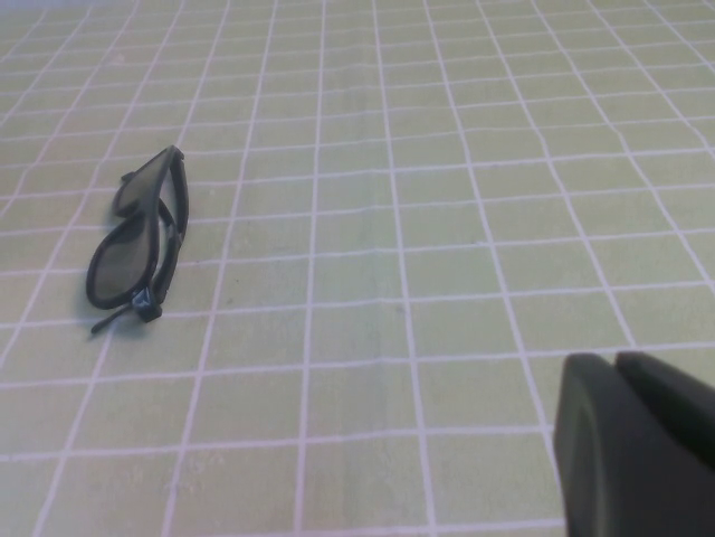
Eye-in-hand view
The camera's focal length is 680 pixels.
Q: Give the depth of the point at (227,58) relative to the camera. (Unit: centimeters) Format: JSON
A: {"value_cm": 61.1}
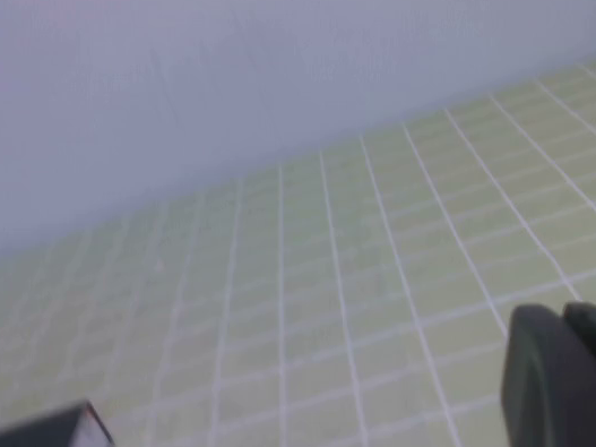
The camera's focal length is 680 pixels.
Q: Give the depth of the point at (216,84) relative to the camera. (Unit: centimeters) Format: JSON
A: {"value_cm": 77.8}
